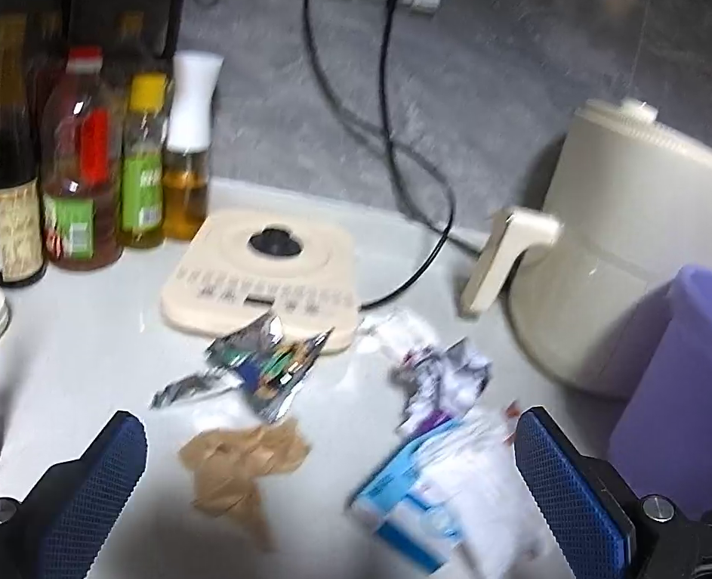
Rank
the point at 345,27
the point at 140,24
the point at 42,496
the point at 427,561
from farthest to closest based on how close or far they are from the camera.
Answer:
the point at 345,27 > the point at 140,24 > the point at 427,561 > the point at 42,496

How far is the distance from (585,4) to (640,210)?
289 mm

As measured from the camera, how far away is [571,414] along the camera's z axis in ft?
1.253

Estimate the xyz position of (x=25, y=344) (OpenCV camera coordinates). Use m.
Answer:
(-0.263, 0.045, 0.302)

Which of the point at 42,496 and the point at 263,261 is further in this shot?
the point at 263,261

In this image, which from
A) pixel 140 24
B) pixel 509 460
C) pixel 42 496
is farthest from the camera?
pixel 140 24

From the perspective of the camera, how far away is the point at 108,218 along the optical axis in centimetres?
40.4

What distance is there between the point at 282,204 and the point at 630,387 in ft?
1.436

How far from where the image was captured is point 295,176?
0.545 m

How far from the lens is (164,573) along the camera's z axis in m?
0.195

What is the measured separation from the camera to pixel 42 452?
0.759 ft

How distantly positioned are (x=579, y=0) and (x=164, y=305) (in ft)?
1.809

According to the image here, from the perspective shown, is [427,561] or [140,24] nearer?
[427,561]

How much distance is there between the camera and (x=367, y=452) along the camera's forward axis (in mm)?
305

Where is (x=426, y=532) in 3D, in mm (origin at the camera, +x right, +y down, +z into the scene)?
(40, 134, 231)

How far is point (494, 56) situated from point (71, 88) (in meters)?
0.442

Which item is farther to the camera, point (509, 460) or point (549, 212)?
point (549, 212)

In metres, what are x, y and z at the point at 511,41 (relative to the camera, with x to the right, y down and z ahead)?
(0.181, -0.279, 0.456)

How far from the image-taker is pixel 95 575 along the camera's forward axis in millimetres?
179

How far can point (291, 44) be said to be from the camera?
0.466 meters

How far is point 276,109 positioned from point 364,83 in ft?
0.346

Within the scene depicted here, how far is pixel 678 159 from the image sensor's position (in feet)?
0.966

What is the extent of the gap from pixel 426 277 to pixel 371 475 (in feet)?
1.008
